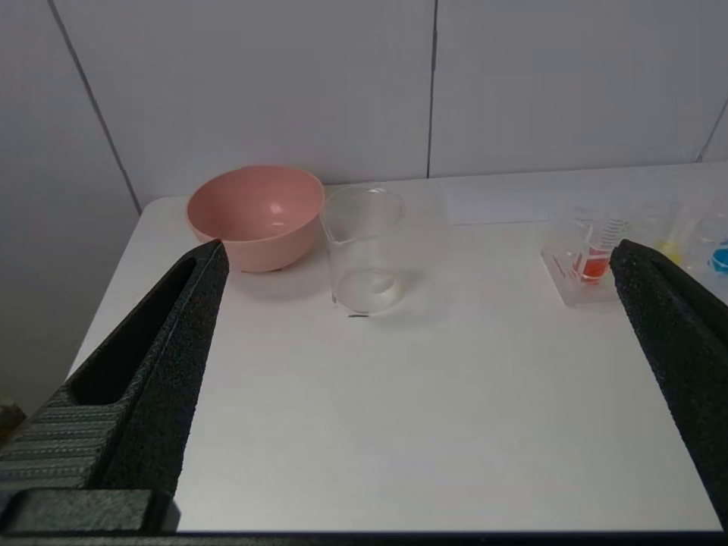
[request] What's the camera depth reading for the pink bowl @ <256, 213>? [centimeters] Just the number.
[reply] 58.8
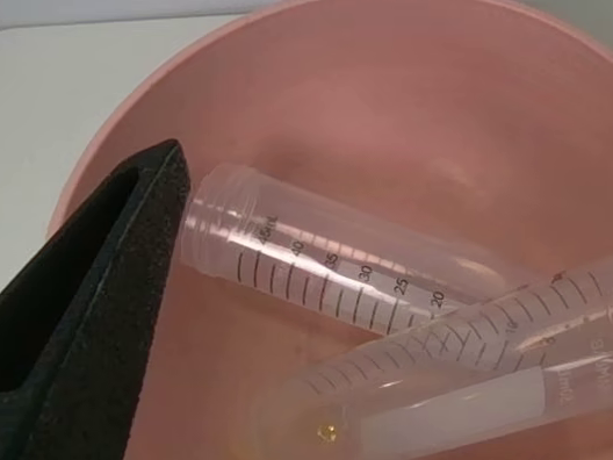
[request] What's the camera depth reading for the pink bowl @ <432, 42>? [centimeters] Just the number.
[reply] 20.2
